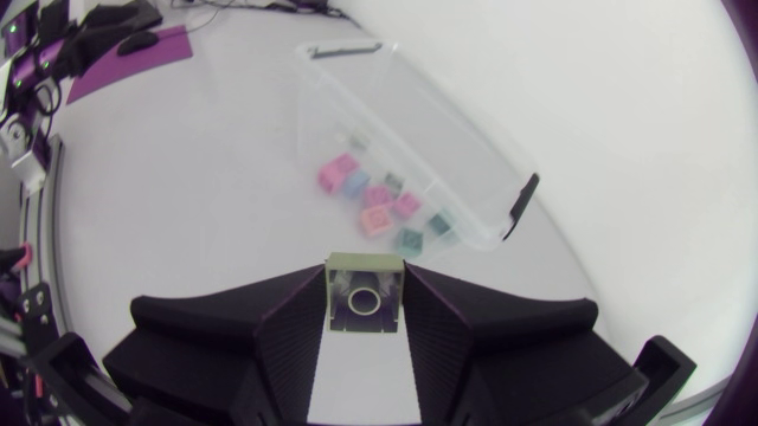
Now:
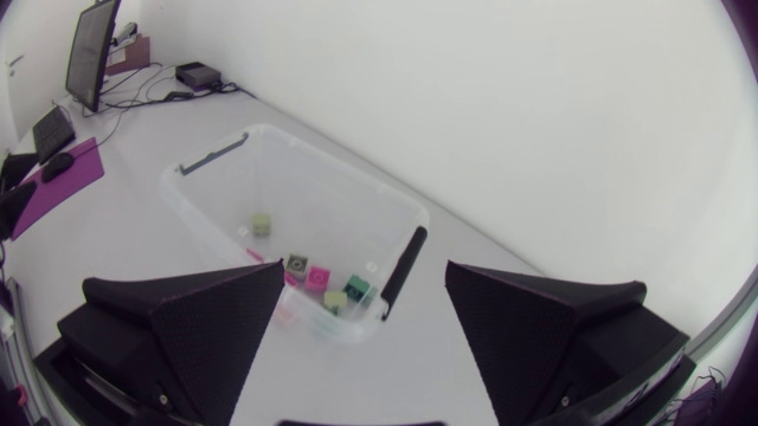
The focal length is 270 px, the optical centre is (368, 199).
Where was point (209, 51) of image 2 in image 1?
out of view
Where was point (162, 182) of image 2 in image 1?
[296, 55]
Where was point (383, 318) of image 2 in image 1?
[503, 238]
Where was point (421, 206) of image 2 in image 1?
[532, 157]
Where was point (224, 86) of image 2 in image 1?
[330, 10]
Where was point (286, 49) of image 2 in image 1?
out of view
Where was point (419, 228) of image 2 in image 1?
[534, 175]
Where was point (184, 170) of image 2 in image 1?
[316, 54]
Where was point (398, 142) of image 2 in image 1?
[497, 106]
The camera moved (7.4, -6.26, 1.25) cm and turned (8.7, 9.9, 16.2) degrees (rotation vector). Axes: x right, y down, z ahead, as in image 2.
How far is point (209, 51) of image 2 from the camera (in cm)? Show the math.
Match in image 1: out of view, so can't triangulate
Depth by eye ~ 88.2 cm
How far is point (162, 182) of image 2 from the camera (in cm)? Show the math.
Match in image 1: (296, 55)
Lens distortion: too large to triangulate
Depth by eye ~ 23.3 cm
